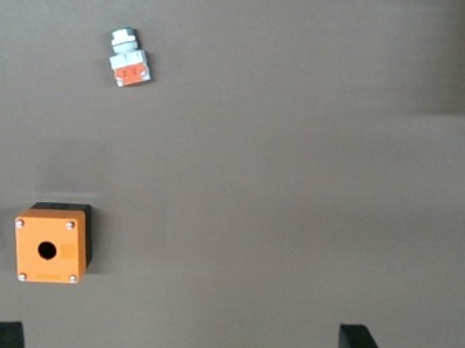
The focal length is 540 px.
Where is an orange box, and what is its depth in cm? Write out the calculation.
Position in the image: (52, 233)
Edge pixels: (15, 242), (90, 242)
Size in the image = 90 - 15 = 75 px
Actual size ≈ 8.3 cm
Depth = focal length · actual size / size in the image = 540 · 8.3 / 75 = 59.8 cm
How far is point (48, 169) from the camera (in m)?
0.650
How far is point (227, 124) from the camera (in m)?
0.635
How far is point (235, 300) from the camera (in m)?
0.674
